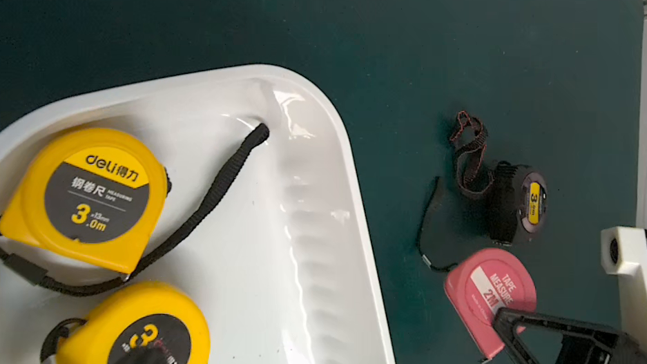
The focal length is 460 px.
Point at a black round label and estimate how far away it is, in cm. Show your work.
Pixel: (157, 330)
Edges: (119, 335), (190, 352)
Apparent span = √((190 - 119)² + (352 - 335)²) = 73 px
True span ≈ 3.1 cm
Depth = focal length × true span / apparent span = 460 × 3.1 / 73 = 19.5 cm
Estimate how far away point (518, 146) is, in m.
0.453
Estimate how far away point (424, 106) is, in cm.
37.2
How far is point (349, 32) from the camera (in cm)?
32.8
